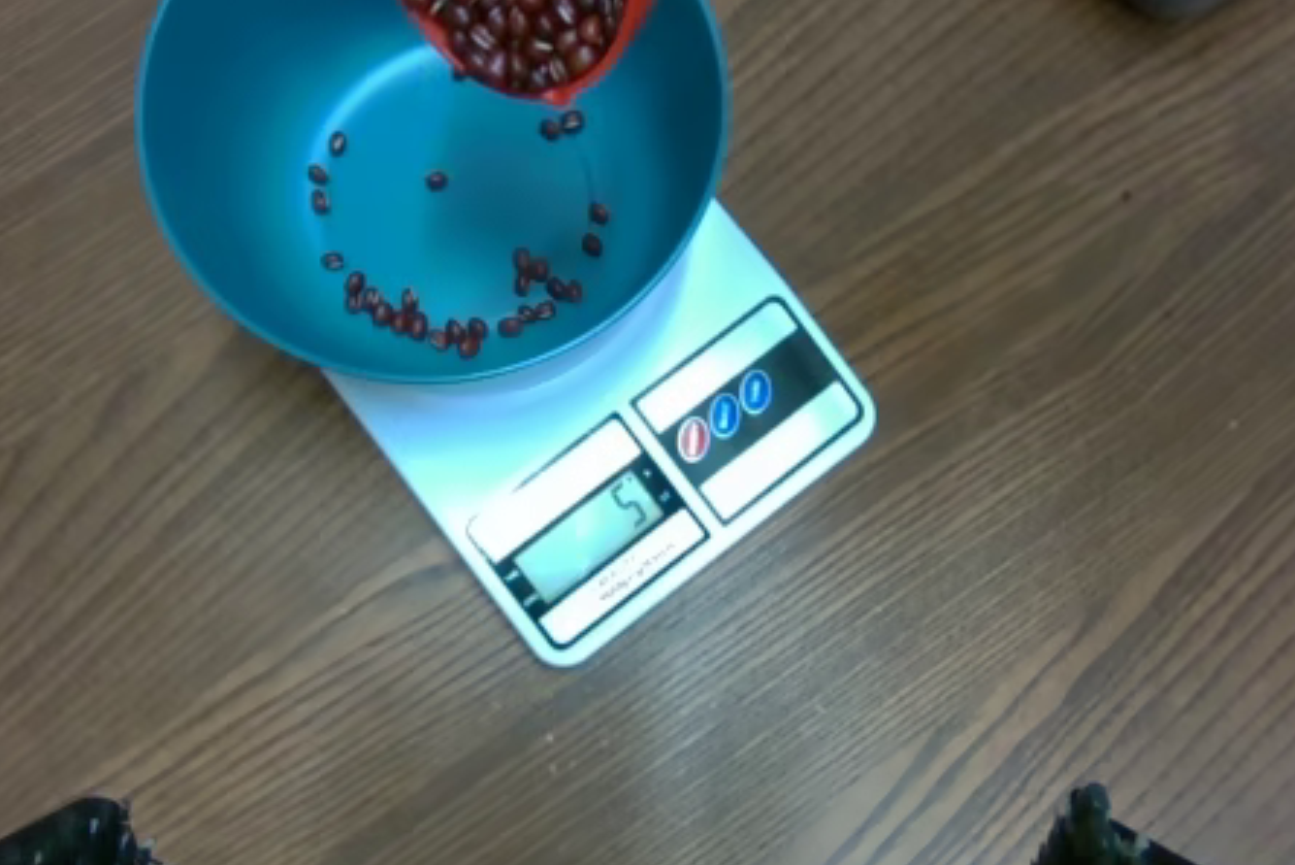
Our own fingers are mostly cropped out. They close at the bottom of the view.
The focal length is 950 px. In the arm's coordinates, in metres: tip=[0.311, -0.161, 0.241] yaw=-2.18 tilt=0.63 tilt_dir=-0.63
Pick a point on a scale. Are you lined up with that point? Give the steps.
Scale: pixel (790, 432)
Where the gripper would land if lowered vertically: (588, 736)
Error right in the image ≈ 0.072 m
Error up in the image ≈ 0.109 m
Image right, in the arm's axes = (cos(yaw), sin(yaw)) = (cos(-2.18), sin(-2.18)) = (-0.572, -0.820)
Image up, in the arm's axes = (-sin(yaw), cos(yaw)) = (0.820, -0.572)
Move = error right × image right + error up × image up = 0.072 × (-0.572, -0.820) + 0.109 × (0.820, -0.572) = (0.048, -0.121) m
New position = tip + move = (0.311, -0.161) + (0.048, -0.121) = (0.359, -0.282) m
Length of the move = √(0.048² + (-0.121)²) = 0.130 m
Lined up (within 0.02 m)? 0.130 ≥ 0.02, so no
